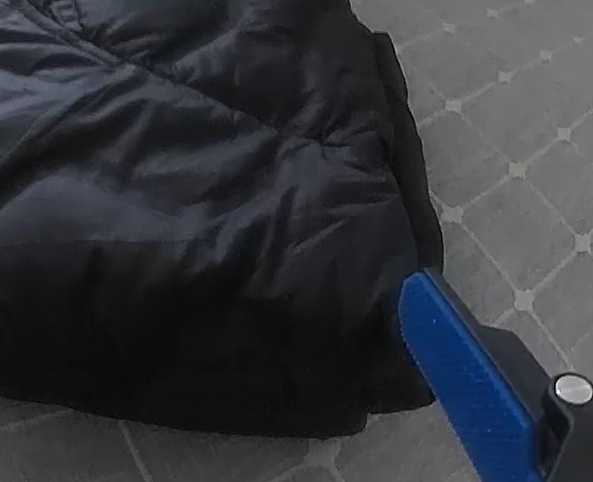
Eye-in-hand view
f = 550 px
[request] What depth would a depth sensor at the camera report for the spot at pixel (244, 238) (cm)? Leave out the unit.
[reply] 16.1
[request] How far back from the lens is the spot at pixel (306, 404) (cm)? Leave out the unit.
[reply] 18.2
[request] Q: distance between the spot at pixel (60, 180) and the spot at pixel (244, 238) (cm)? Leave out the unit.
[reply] 6.3
